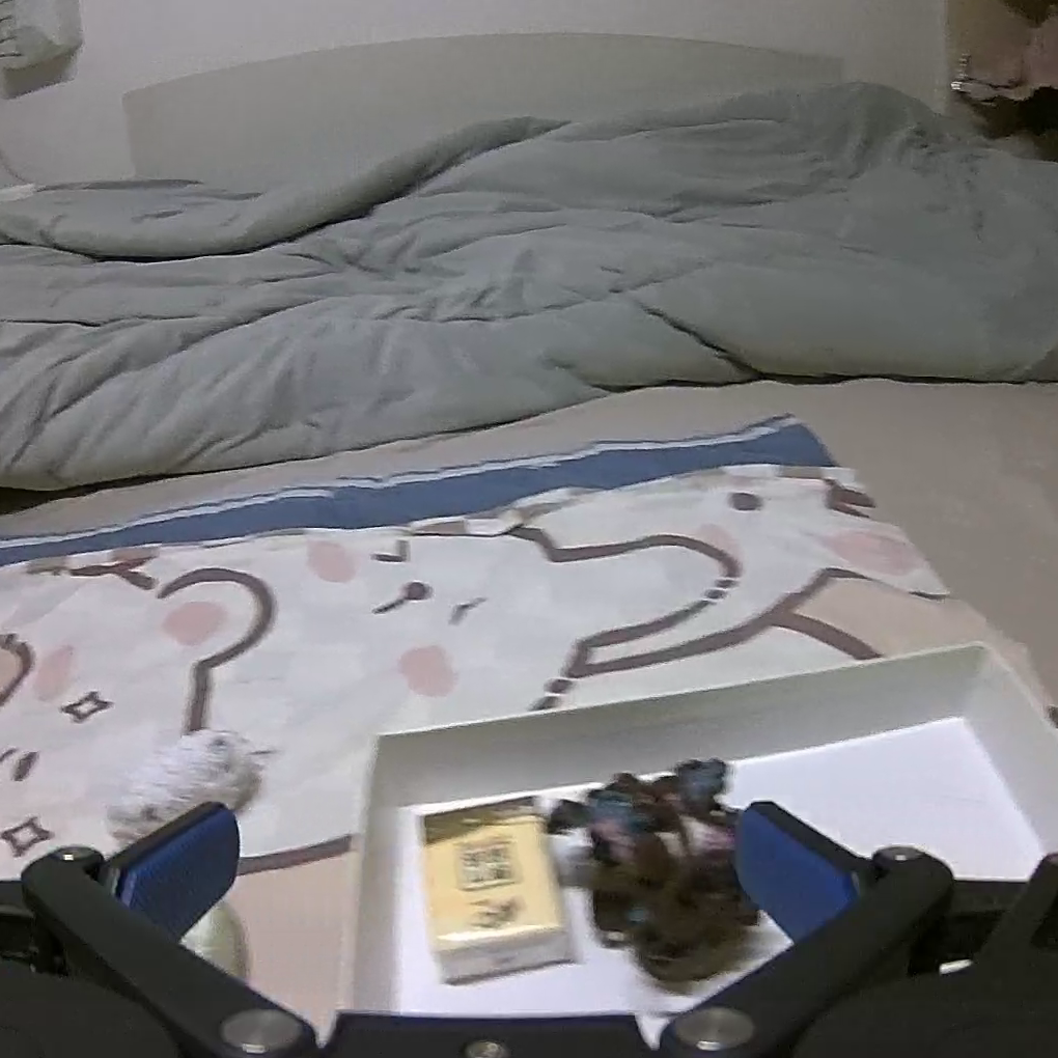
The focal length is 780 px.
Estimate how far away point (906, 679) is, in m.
0.35
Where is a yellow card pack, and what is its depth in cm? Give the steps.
Location: (491, 882)
Opposite edges: (426, 903), (557, 876)
Span in the image = √((557 - 426)² + (903 - 876)²) = 134 px
Real span ≈ 5.4 cm
Distance = focal length × real span / span in the image = 780 × 5.4 / 134 = 31.4 cm
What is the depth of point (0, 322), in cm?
70.0
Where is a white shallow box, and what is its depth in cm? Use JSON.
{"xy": [984, 684], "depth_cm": 34.1}
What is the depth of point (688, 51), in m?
0.95
